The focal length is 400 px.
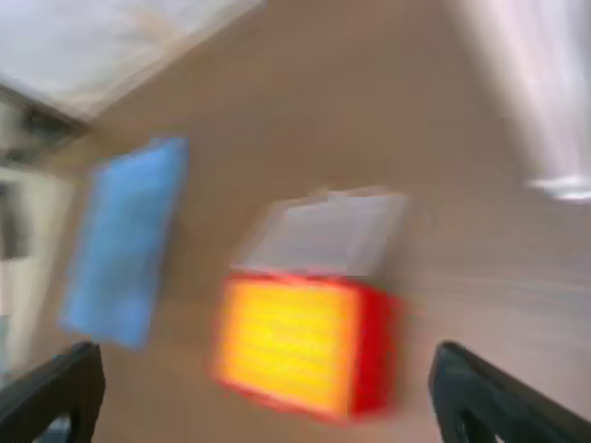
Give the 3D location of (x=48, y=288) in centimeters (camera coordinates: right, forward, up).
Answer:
(-57.3, 89.1, -15.6)

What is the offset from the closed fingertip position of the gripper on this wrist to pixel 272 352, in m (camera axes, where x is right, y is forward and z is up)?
(-0.010, 0.197, -0.066)

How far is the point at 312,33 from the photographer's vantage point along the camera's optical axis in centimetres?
47.9

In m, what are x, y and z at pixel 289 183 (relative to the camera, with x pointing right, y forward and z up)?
(-0.007, 0.429, 0.039)

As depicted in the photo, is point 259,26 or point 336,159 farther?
point 259,26

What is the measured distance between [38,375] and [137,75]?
2.712 feet

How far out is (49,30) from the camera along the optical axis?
2.292 feet

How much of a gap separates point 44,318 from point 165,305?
516 mm

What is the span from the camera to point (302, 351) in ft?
0.92

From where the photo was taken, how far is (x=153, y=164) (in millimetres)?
680

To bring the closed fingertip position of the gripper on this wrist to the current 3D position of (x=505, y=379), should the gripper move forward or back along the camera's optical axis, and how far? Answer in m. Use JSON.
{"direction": "back", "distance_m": 0.018}

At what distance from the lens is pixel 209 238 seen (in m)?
0.50

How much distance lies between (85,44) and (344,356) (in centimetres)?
75.2

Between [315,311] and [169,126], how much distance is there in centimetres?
50.9

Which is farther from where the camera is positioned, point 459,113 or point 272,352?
point 459,113

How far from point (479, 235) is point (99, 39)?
72.2 cm

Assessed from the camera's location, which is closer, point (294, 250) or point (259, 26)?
point (294, 250)

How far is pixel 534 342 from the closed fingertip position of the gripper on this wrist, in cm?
21.0

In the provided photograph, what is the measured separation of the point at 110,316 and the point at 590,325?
2.023 feet

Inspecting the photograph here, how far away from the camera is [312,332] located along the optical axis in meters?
0.28

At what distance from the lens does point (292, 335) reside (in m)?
0.29

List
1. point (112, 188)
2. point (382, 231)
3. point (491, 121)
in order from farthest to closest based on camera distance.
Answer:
point (112, 188)
point (382, 231)
point (491, 121)

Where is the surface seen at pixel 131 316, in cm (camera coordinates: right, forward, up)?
(-24.4, 58.1, -14.2)

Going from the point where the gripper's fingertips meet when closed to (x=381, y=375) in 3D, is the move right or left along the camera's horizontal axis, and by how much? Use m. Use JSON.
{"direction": "right", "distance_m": 0.066}

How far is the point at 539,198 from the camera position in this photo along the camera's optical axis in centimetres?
26.5

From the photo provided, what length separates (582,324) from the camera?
0.760ft

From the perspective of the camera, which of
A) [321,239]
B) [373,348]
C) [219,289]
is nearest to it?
[373,348]
